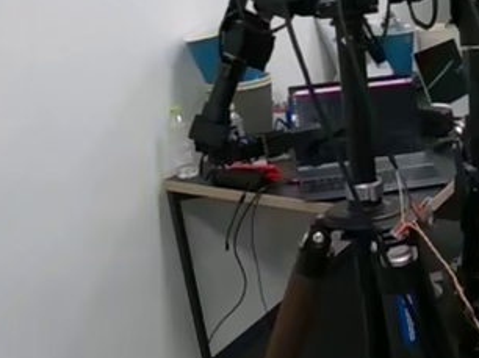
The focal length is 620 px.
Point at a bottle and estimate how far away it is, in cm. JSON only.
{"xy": [183, 161], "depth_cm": 182.6}
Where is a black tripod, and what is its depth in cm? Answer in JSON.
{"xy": [403, 318], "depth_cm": 69.1}
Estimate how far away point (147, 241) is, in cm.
176.0
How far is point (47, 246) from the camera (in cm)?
148.3
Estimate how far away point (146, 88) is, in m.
1.67
